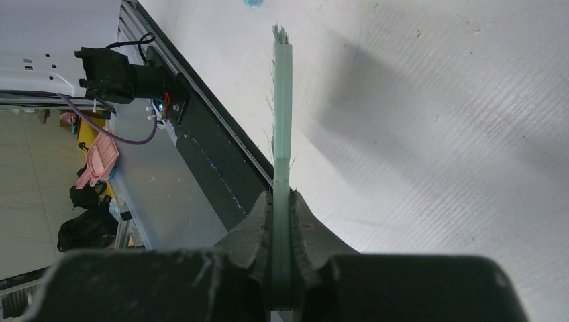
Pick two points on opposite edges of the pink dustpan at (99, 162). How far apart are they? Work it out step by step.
Real size ≈ 17.3 cm
Endpoints: (90, 186), (109, 137)
Apparent size = sqrt((109 - 90)^2 + (186 - 137)^2) = 53 px
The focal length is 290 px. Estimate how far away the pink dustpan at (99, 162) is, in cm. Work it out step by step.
Distance = focal length * real size / apparent size = 290 * 17.3 / 53 = 94.7 cm
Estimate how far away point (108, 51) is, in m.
0.490
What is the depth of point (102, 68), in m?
0.482
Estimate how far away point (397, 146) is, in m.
0.265
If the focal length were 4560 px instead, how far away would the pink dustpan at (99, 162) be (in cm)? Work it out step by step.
Distance = focal length * real size / apparent size = 4560 * 17.3 / 53 = 1488.5 cm
